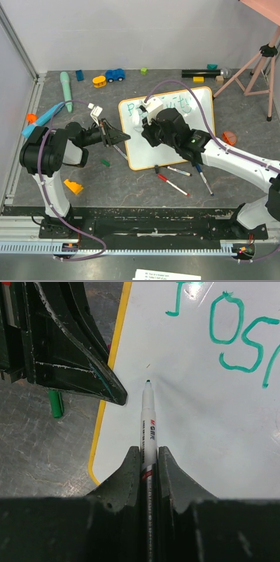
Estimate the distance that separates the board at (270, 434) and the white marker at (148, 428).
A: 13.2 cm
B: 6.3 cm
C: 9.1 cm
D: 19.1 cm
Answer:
C
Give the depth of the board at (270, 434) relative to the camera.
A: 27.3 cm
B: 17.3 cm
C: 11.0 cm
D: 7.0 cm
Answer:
B
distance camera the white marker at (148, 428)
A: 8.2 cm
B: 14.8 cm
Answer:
B
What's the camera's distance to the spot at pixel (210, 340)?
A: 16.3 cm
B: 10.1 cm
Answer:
A
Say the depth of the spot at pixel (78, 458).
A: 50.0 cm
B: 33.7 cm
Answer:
B
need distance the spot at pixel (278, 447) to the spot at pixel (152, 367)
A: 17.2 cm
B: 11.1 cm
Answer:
B
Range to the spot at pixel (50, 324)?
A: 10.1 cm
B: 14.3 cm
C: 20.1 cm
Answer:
C
